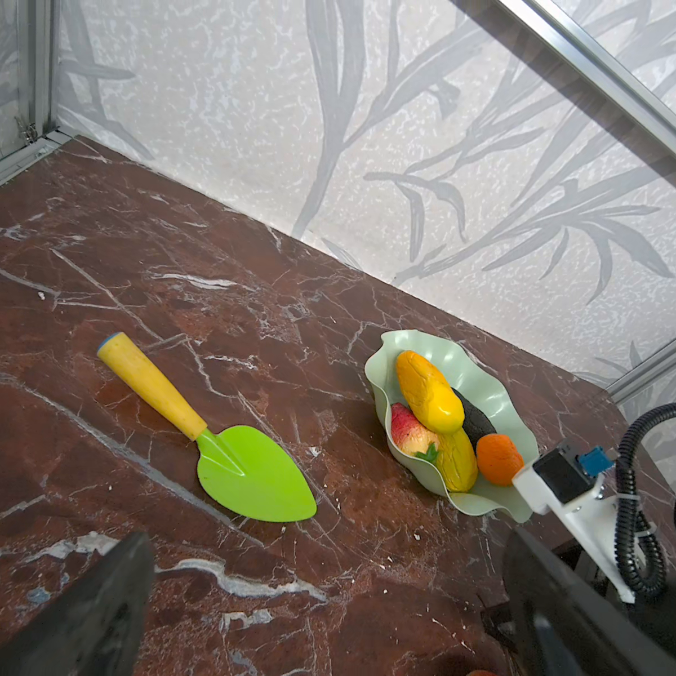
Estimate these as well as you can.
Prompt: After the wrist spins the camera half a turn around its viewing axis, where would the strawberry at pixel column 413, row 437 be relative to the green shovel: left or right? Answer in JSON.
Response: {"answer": "left"}

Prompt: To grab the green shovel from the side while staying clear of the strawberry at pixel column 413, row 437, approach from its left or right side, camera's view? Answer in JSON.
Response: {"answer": "left"}

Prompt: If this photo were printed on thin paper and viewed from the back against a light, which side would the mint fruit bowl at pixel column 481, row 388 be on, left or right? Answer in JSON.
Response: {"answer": "left"}

